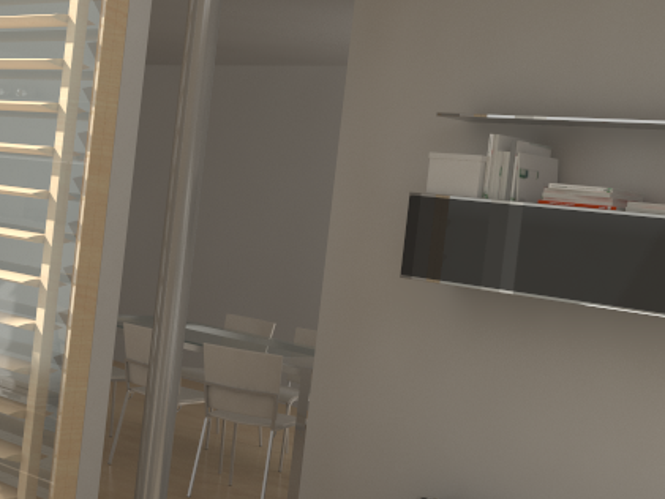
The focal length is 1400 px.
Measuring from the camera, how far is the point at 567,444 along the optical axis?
195 inches

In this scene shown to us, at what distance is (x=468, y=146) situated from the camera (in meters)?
5.33

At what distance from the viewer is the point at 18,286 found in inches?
182

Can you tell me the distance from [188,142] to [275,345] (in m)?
3.31

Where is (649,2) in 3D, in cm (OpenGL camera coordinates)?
(106, 83, -485)

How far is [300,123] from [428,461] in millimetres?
6155

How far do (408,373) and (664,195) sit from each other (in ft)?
4.07

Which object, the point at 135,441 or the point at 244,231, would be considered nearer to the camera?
the point at 135,441

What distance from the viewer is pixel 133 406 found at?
1008cm

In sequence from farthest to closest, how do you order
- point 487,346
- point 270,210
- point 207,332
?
point 270,210 → point 207,332 → point 487,346

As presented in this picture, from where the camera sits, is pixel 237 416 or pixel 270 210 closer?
pixel 237 416

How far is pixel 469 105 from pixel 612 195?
0.90 meters

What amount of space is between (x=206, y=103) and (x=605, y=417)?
1774mm

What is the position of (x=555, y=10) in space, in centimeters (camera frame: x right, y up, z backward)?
(79, 85, -510)

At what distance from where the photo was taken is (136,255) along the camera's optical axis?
12.5m

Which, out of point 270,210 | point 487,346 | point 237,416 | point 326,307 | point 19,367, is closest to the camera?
point 19,367

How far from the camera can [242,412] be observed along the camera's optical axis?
721cm

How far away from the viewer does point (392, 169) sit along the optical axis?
5568mm

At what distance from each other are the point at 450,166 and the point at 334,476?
144cm

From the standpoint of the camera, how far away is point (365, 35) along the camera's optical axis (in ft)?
18.7

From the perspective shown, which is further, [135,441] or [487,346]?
[135,441]

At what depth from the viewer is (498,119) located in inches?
199

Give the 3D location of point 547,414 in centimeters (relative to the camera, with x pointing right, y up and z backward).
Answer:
(75, -58, -503)
